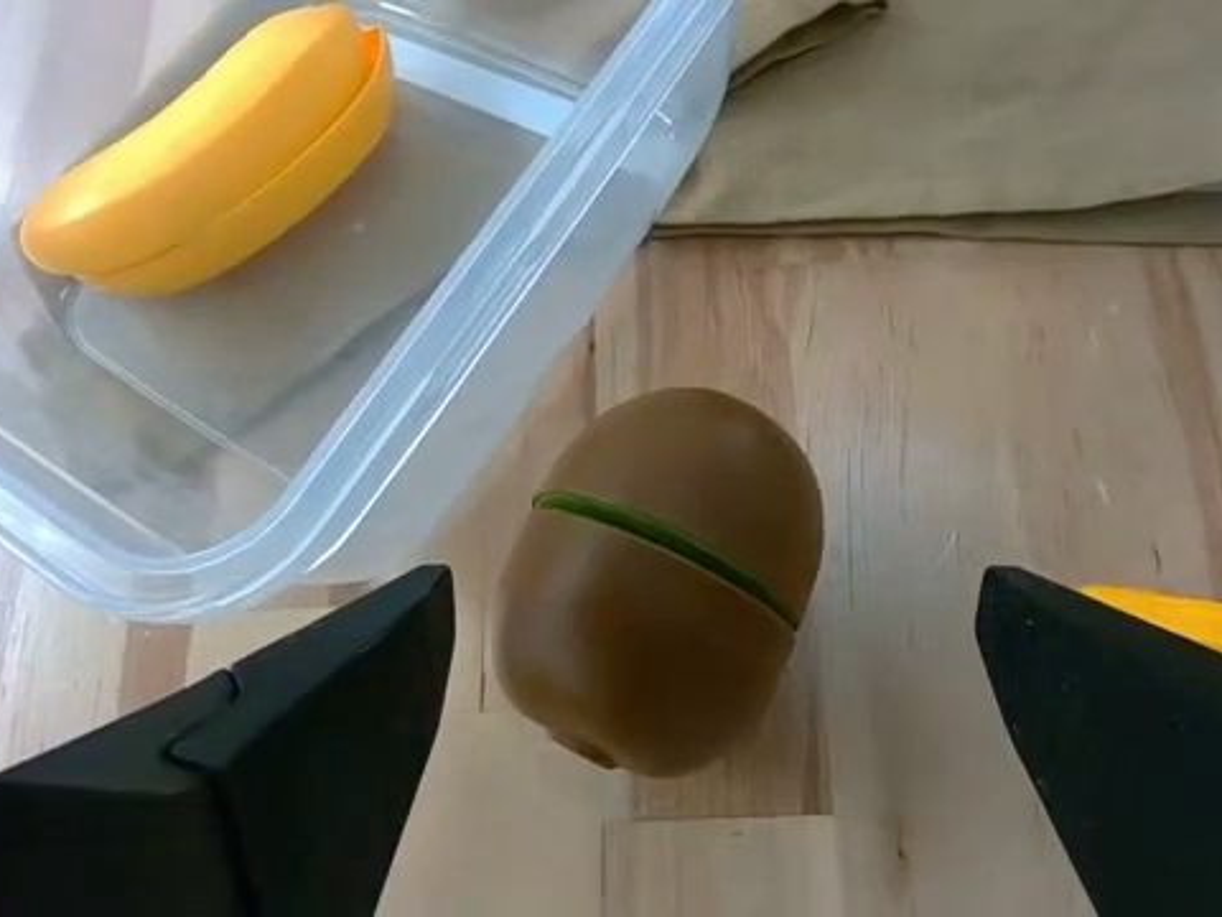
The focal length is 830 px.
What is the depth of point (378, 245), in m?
0.201
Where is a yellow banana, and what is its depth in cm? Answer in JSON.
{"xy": [187, 194], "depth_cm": 18.1}
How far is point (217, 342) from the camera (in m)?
0.201
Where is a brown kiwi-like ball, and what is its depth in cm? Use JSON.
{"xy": [668, 548], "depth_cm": 12.7}
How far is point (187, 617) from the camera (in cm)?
10.5
